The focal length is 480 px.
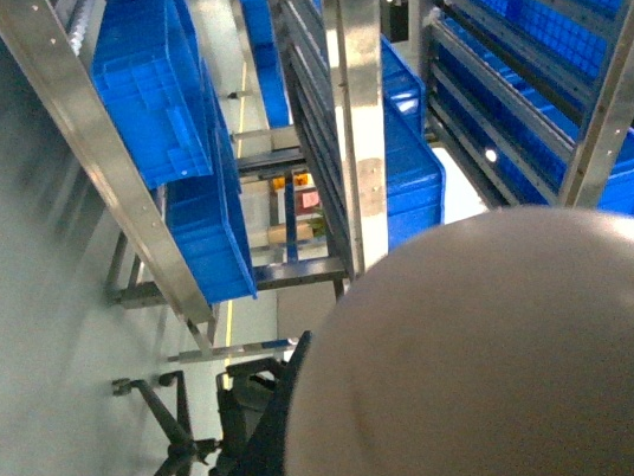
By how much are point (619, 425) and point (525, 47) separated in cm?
149.9

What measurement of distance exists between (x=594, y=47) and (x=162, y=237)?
118.0 centimetres

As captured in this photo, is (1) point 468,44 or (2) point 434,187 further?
(1) point 468,44

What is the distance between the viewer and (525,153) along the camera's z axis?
5.131ft

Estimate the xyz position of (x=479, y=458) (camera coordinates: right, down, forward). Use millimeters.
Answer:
(24, 32, 69)

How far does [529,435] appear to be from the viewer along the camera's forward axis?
6.9cm

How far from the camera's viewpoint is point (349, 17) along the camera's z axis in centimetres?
87.6

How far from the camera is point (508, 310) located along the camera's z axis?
7.9 cm

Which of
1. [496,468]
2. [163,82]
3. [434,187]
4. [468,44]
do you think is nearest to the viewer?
[496,468]

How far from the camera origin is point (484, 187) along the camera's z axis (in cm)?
180.2

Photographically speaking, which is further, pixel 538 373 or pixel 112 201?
pixel 112 201

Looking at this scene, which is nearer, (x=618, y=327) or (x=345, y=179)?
(x=618, y=327)

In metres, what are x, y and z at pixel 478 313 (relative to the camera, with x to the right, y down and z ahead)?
(0.027, 0.013, 0.081)

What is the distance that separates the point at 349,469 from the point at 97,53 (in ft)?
3.561

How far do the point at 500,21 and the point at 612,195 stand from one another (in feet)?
2.017

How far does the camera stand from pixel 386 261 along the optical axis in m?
0.104

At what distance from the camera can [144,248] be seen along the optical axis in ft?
4.204

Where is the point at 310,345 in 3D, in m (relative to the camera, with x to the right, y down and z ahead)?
(-0.001, 0.023, 0.103)

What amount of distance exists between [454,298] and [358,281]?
2.7 centimetres

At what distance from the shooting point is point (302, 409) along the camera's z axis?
9.3 centimetres

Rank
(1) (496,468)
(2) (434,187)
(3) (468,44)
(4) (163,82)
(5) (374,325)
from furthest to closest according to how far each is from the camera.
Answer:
(3) (468,44) → (2) (434,187) → (4) (163,82) → (5) (374,325) → (1) (496,468)

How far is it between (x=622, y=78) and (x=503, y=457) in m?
1.195

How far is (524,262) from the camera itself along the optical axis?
8.5cm
